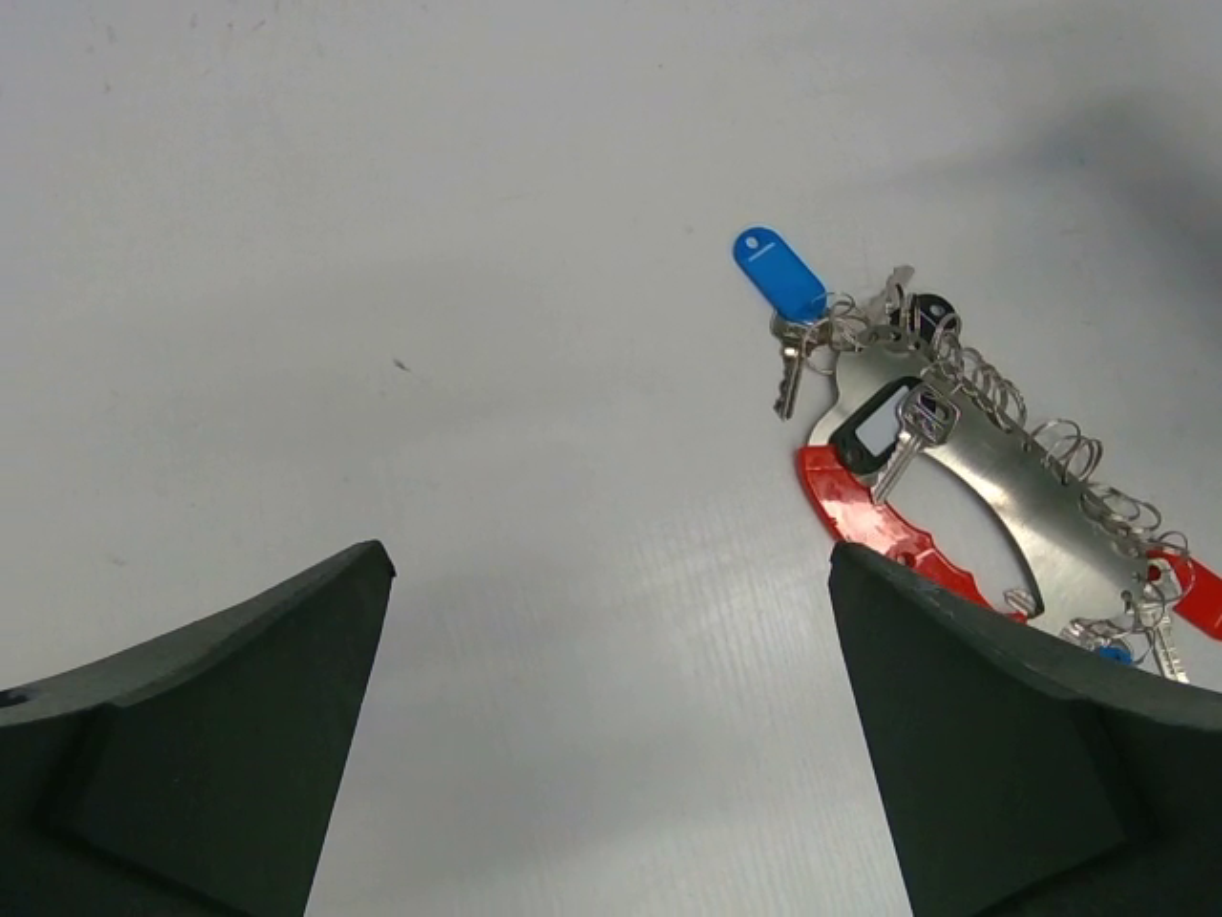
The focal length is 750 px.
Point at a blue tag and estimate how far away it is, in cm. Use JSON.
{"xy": [766, 258], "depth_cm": 31.6}
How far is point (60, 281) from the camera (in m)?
0.303
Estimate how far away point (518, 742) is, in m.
0.272
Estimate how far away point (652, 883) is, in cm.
26.4
